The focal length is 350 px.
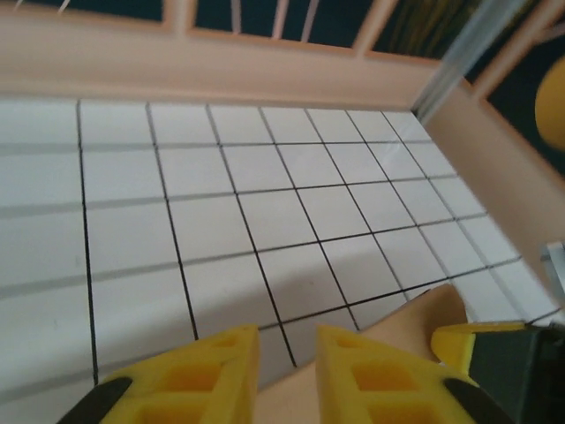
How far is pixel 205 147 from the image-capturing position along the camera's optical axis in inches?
21.75

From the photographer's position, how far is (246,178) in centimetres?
54.1

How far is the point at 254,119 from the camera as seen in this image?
2.072ft

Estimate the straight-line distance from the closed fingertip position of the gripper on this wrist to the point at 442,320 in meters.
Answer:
0.249

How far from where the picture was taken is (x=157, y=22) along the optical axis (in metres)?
0.512

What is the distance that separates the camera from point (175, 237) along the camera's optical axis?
1.464ft

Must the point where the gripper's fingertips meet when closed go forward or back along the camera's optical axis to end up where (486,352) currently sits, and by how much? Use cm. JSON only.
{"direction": "forward", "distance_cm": 13.3}

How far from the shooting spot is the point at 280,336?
0.411 m

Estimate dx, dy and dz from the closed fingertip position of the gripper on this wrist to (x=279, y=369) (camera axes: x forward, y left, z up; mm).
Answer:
(295, 3, -139)

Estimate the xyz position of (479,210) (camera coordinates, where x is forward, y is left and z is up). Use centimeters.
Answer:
(68.2, -39.1, 0.7)

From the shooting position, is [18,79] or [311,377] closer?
[311,377]

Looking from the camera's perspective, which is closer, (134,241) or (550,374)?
(550,374)

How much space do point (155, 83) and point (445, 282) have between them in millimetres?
573

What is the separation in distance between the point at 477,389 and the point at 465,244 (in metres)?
0.621

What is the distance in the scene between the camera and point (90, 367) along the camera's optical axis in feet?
1.099

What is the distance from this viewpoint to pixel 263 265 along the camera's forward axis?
0.460 m

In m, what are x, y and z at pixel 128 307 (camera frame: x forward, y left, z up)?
(0.377, 0.166, -0.102)

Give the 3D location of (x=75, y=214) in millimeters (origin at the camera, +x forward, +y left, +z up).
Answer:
(421, 249, 0)

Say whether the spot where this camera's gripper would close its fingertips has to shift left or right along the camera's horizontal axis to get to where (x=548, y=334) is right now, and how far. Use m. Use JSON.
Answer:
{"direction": "right", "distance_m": 0.168}

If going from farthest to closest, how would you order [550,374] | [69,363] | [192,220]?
1. [192,220]
2. [69,363]
3. [550,374]

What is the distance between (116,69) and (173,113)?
0.351 feet

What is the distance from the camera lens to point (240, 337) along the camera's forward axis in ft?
0.267

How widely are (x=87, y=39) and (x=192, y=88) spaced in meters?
0.173

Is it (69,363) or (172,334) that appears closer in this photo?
(69,363)

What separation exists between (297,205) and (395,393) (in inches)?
19.03

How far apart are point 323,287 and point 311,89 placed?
1.414ft

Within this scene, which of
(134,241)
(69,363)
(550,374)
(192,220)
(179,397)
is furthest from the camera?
(192,220)
